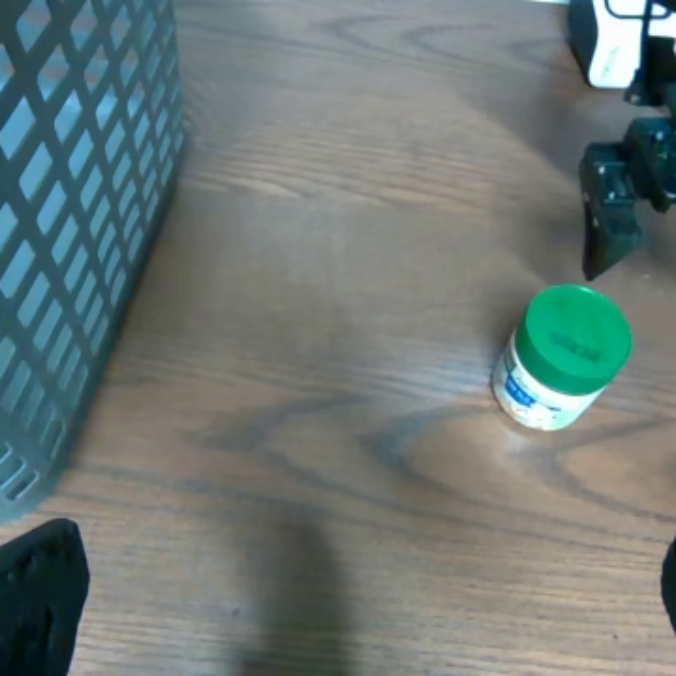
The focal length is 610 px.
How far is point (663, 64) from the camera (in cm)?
37.4
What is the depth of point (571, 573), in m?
0.38
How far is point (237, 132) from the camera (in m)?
0.54
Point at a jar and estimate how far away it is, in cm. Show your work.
Position in the image: (564, 357)
Edge pixels: (514, 332), (607, 384)
Span in pixels = sqrt((607 - 514)**2 + (384 - 332)**2) = 107 px
Physical span ~ 6.0 cm
Distance = focal length * physical span / span in pixels = 610 * 6.0 / 107 = 34.2 cm
